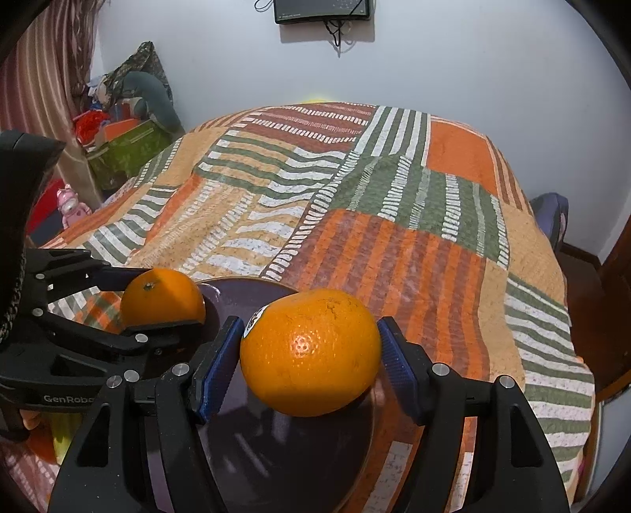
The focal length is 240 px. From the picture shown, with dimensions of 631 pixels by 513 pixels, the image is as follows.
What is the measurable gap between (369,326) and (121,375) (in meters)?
0.105

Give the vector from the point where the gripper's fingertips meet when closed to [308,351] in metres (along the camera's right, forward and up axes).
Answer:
(-0.001, -0.046, 0.005)

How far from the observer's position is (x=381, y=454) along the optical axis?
9.8cm

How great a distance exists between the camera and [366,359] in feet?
0.291

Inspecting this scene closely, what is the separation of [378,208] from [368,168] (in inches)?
2.91

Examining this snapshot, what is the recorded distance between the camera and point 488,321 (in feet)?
0.540

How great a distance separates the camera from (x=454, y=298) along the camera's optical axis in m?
0.180

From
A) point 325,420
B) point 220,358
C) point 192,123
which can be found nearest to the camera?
point 220,358

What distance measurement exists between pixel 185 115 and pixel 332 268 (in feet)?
4.976

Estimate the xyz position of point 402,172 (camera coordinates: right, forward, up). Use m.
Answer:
(0.114, 0.266, 0.108)

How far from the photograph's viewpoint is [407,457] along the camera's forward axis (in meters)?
0.094

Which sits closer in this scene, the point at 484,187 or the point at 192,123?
the point at 484,187

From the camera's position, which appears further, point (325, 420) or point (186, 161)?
point (186, 161)

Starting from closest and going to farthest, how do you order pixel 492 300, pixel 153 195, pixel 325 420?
1. pixel 325 420
2. pixel 492 300
3. pixel 153 195

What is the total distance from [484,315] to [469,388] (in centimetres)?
14.8

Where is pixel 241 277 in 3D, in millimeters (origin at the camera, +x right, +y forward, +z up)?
(-50, 180, -12)

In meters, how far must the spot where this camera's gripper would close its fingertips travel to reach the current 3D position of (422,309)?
0.096

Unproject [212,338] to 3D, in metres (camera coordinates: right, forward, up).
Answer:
(-0.066, 0.153, -0.053)

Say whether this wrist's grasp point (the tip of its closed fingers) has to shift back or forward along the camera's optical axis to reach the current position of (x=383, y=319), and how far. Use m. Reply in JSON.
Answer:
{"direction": "back", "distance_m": 0.024}

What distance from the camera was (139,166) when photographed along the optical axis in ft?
3.557

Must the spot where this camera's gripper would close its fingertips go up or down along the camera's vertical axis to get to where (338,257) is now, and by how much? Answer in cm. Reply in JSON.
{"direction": "up", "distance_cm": 4.0}

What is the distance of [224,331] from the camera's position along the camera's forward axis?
0.096 m

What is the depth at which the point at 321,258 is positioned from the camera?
207mm

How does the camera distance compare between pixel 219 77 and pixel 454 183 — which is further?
pixel 219 77

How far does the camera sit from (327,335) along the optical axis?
0.086 meters

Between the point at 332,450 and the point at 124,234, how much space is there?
36.6 cm

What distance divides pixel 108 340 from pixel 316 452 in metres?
0.116
